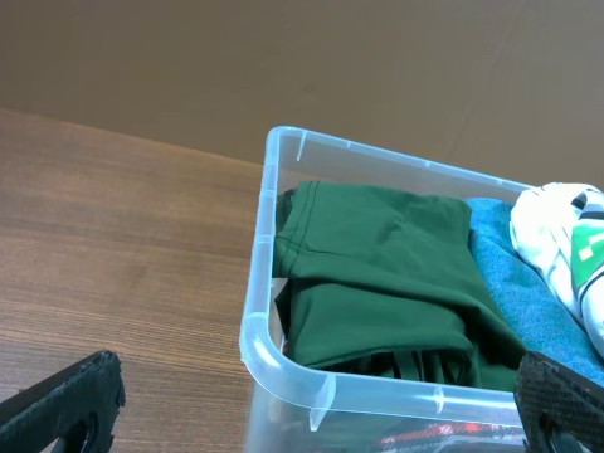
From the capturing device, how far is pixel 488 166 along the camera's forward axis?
0.627 m

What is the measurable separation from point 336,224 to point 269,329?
0.325ft

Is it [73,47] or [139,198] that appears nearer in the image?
[139,198]

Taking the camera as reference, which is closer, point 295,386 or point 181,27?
point 295,386

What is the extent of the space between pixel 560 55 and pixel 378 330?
54.8 cm

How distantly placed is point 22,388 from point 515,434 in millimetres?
272

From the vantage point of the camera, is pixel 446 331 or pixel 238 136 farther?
pixel 238 136

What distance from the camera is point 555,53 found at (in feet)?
1.745

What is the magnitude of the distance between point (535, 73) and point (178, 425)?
599 millimetres

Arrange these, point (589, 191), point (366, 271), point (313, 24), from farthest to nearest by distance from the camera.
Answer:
point (313, 24) → point (589, 191) → point (366, 271)

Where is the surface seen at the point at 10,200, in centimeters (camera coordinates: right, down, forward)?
(-27.8, -2.5, 40.1)

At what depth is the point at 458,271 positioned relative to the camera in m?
0.238

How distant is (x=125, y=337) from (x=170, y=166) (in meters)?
0.291

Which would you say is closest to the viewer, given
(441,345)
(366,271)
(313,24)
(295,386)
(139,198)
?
(295,386)

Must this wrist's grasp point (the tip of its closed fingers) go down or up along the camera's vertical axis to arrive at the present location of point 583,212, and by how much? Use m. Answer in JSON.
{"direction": "up", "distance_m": 0.045}

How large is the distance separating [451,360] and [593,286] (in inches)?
4.65

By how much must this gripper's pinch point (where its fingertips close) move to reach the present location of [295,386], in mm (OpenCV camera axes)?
(-6, 20, 43)

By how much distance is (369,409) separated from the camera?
13.8cm

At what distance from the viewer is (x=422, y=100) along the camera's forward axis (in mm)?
568

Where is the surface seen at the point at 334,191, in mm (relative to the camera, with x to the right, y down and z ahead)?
(23, -25, 292)

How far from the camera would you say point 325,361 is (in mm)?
176

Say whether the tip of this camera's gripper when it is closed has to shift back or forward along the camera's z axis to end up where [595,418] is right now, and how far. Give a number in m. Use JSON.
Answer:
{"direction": "back", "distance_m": 0.029}

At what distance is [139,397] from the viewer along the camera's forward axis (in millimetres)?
262

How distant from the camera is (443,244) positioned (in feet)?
0.881

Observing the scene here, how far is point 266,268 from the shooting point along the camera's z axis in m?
0.183

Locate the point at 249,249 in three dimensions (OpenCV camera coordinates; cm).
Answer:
(-5.3, 2.4, 42.6)

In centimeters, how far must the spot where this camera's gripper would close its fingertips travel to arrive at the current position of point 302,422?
7.0
